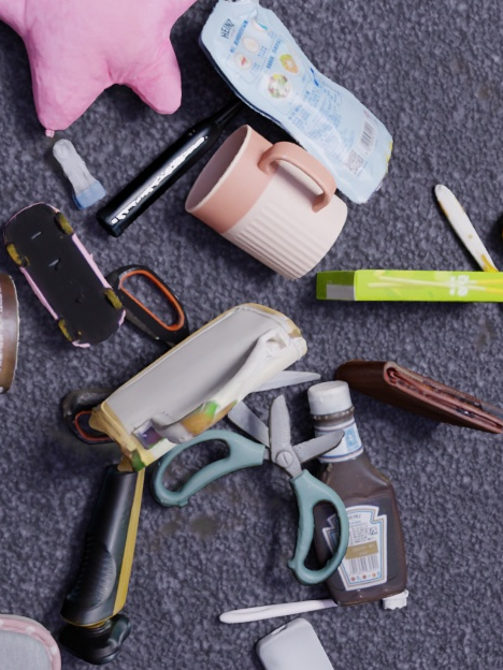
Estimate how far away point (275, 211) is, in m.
0.746
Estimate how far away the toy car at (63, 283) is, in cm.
78.7
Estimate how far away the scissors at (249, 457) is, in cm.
83.4
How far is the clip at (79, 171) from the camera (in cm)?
79.2
